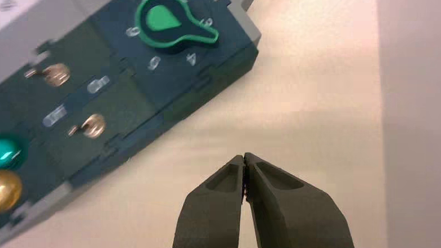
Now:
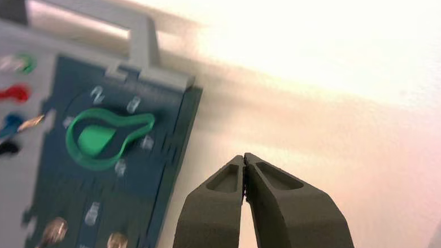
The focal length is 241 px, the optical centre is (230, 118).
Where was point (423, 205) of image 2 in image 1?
[349, 79]
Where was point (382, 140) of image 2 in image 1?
[269, 27]
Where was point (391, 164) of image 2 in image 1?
[290, 47]
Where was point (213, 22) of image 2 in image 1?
out of view
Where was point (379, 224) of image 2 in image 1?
[311, 115]
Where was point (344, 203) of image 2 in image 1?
[260, 104]
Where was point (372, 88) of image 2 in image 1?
out of view
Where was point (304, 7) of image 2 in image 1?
out of view
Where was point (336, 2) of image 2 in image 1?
out of view
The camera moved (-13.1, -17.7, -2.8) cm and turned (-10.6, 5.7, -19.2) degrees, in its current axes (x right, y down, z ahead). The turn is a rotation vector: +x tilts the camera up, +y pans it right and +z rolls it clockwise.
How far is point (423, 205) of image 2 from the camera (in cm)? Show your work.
Match in image 1: (349, 79)
Lens distortion: small
Without the rotation = (349, 79) rotated by (10.6, -5.7, 19.2) degrees = (337, 73)
Shift in y = 73 - 205 = -132 px
Pixels from centre = 73 - 118 = -45 px
Depth = (focal length · move down - pixels from centre · move ahead) / shift = (241 · (-17.7) - (-45) · (-2.8)) / (-132) = (-4265.7 - 126) / (-132) = -4391.7 / (-132) = 33.3 cm
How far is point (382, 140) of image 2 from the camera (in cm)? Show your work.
Match in image 1: (269, 27)
Lens distortion: small
Without the rotation = (269, 27) rotated by (10.6, -5.7, 19.2) degrees = (285, -9)
Shift in y = -9 - 140 = -149 px
Pixels from centre = -9 - 118 = -127 px
Depth = (focal length · move down - pixels from centre · move ahead) / shift = (241 · (-17.7) - (-127) · (-2.8)) / (-149) = (-4265.7 - 355.6) / (-149) = -4621.3 / (-149) = 31.0 cm
